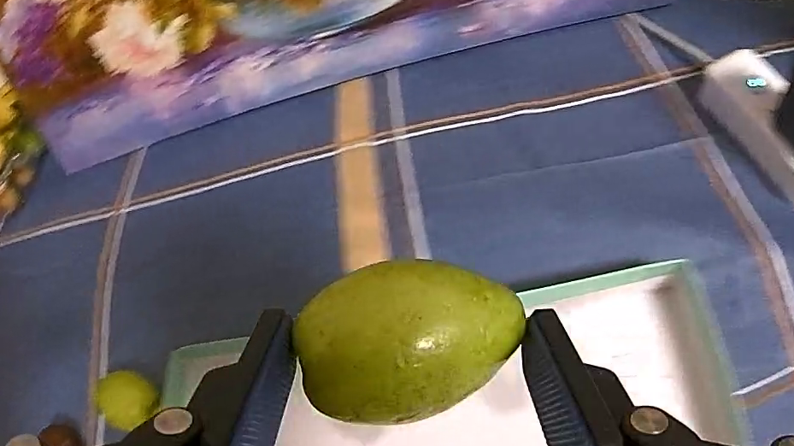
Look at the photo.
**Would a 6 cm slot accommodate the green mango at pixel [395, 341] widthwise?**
Yes

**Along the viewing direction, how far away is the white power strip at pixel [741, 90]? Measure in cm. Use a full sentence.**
The white power strip at pixel [741, 90] appears at a camera distance of 28.8 cm.

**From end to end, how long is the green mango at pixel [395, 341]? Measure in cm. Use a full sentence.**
The physical length of the green mango at pixel [395, 341] comes to roughly 4.8 cm.

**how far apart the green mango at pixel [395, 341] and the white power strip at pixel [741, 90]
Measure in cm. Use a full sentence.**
The distance separating the green mango at pixel [395, 341] and the white power strip at pixel [741, 90] is roughly 30.7 cm.

